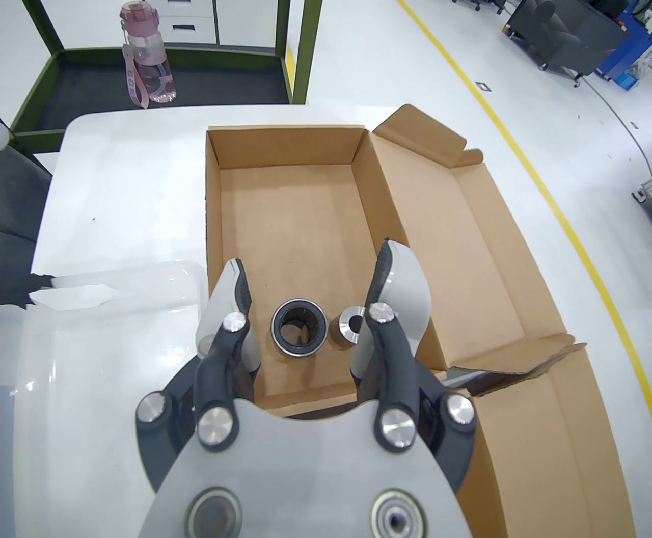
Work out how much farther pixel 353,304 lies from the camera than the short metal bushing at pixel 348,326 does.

6.0 cm.

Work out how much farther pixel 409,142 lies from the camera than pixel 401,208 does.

7.3 cm.

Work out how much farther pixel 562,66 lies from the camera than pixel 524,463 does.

199.5 cm.

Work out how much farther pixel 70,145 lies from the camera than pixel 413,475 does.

28.8 cm.

